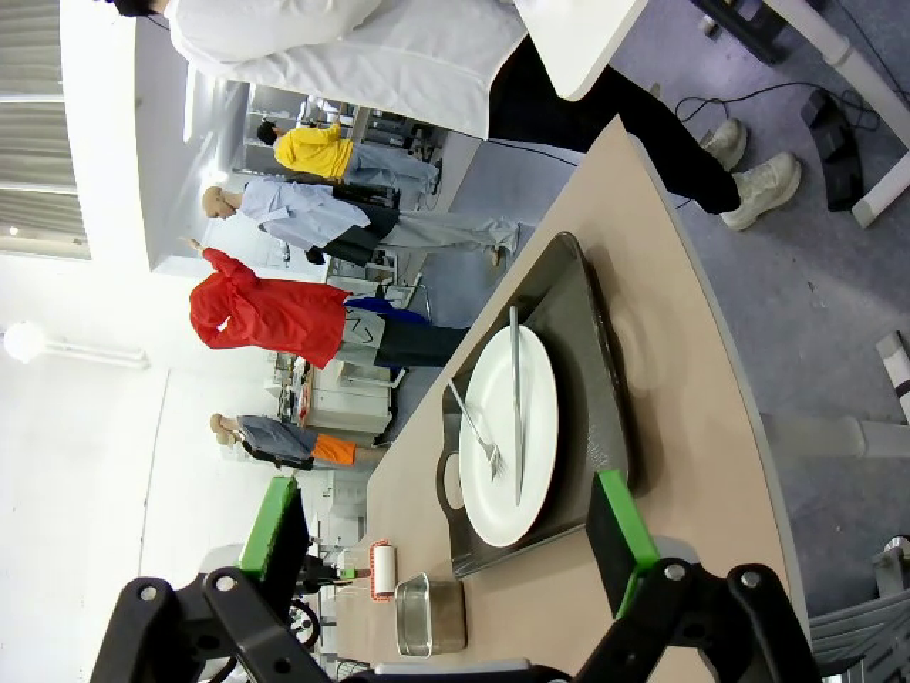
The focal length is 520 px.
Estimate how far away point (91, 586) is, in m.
3.852
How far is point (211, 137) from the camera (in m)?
4.093
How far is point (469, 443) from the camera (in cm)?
68.5
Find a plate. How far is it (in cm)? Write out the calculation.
Position in the image: (505, 427)
Endpoints: (509, 329), (509, 544)
Span in pixels = 544 - 329 = 215 px
Real span ~ 25.0 cm
Distance = focal length * real span / span in pixels = 520 * 25.0 / 215 = 60.5 cm
